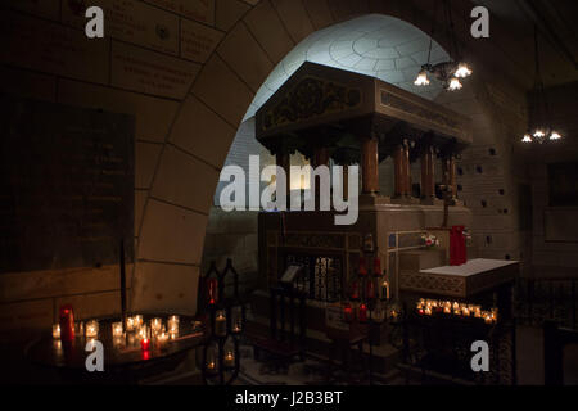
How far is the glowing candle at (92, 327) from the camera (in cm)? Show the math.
Edge pixels: (92, 320), (91, 337)
Physical span ≈ 14.3 cm
Span in the image = √((92 − 91)² + (337 − 320)²) = 17 px
Focal length ≈ 360 px
Depth = focal length × physical span / span in the image = 360 × 14.3 / 17 = 302.8 cm
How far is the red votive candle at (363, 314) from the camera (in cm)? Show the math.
Edge pixels: (363, 303), (363, 321)
Physical span ≈ 24.1 cm
Span in the image = 321 − 303 = 18 px
Depth = focal length × physical span / span in the image = 360 × 24.1 / 18 = 482.0 cm
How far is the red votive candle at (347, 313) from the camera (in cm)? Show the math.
Edge pixels: (347, 303), (349, 321)
Physical span ≈ 24.6 cm
Span in the image = √((349 − 347)² + (321 − 303)²) = 18 px
Depth = focal length × physical span / span in the image = 360 × 24.6 / 18 = 492.0 cm
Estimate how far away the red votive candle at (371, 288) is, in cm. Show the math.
Edge pixels: (370, 281), (370, 298)
Physical span ≈ 24.7 cm
Span in the image = 298 − 281 = 17 px
Depth = focal length × physical span / span in the image = 360 × 24.7 / 17 = 523.1 cm
